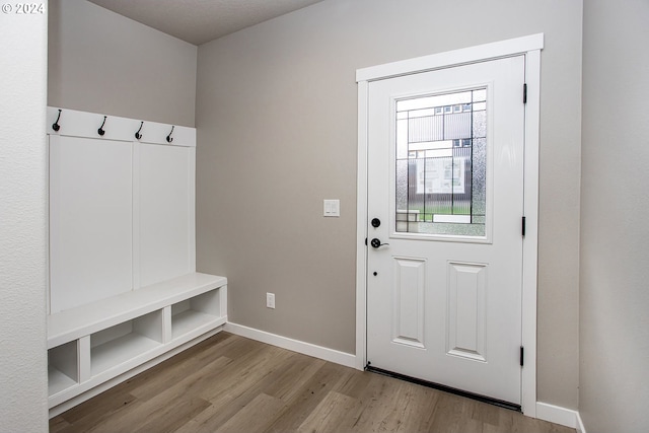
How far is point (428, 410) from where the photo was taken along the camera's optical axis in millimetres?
1941

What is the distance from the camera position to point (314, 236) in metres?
2.60

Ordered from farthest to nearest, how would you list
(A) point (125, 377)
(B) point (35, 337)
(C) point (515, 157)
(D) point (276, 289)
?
(D) point (276, 289), (A) point (125, 377), (C) point (515, 157), (B) point (35, 337)

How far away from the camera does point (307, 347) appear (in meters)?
2.64

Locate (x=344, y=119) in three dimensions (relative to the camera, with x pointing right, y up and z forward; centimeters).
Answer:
(14, 70, 242)

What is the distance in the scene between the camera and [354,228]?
95.1 inches

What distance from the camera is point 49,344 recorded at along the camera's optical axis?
1.84m

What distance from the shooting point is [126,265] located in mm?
2729

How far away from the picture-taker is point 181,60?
3135mm

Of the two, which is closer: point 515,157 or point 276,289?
point 515,157

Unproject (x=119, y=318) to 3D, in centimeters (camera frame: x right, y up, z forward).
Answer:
(-136, -68, 221)

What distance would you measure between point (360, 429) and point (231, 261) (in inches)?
70.5

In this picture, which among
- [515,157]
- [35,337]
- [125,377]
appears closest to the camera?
[35,337]

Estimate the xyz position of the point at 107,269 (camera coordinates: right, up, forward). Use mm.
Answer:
(-1690, -412, 2611)

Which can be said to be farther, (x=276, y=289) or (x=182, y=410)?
(x=276, y=289)

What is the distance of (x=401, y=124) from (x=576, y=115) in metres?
0.95

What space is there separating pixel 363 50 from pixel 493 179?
1.25 m

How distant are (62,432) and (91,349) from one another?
773mm

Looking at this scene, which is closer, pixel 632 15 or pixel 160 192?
pixel 632 15

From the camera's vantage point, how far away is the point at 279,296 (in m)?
2.79

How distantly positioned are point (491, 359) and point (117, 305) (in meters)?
2.52

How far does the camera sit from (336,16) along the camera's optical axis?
2432mm

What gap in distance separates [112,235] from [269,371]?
1.62m
